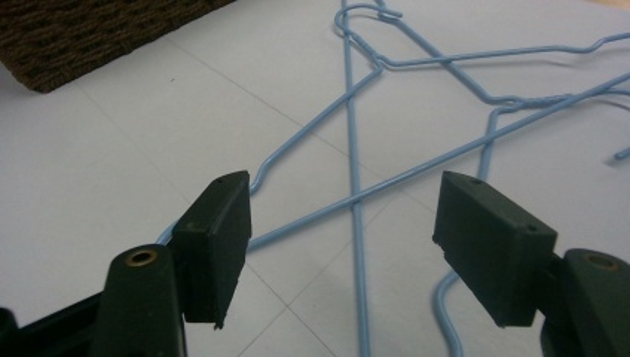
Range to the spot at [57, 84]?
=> 278 mm, roughly.
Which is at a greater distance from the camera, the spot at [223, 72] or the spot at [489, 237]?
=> The spot at [223, 72] is further away.
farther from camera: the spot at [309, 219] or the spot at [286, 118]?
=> The spot at [286, 118] sits farther back.
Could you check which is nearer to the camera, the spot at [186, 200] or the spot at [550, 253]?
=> The spot at [550, 253] is in front.
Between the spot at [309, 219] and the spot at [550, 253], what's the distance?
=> About 127 mm, straight-line.
